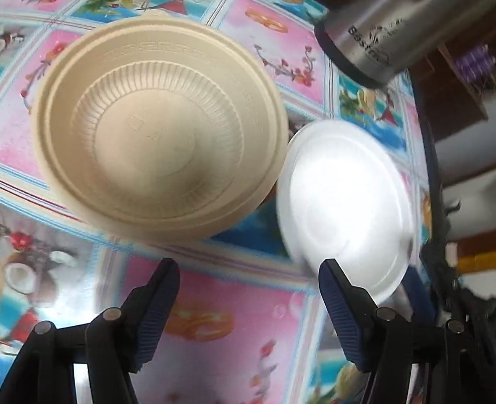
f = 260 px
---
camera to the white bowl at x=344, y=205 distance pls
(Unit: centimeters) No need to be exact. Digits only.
21
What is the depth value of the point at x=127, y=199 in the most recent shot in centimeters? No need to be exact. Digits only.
14
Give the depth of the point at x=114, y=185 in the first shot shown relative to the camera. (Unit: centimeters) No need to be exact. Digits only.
14
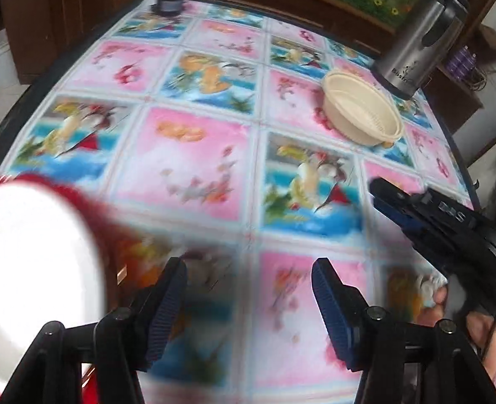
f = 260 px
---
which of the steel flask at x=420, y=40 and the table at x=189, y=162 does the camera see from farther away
steel flask
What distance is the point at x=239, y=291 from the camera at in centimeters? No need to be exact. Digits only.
21
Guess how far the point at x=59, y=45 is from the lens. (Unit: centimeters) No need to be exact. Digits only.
94
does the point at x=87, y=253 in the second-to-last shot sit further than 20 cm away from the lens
no
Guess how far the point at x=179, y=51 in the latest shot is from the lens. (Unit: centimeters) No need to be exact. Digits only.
35
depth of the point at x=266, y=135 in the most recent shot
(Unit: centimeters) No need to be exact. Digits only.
30
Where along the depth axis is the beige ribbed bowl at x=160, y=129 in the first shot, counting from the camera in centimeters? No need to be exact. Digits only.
16
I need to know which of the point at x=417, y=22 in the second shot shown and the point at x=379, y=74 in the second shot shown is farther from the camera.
point at x=379, y=74 in the second shot shown
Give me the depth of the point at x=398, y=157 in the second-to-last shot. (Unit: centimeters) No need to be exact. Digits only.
27
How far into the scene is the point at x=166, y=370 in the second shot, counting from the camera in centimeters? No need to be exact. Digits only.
16
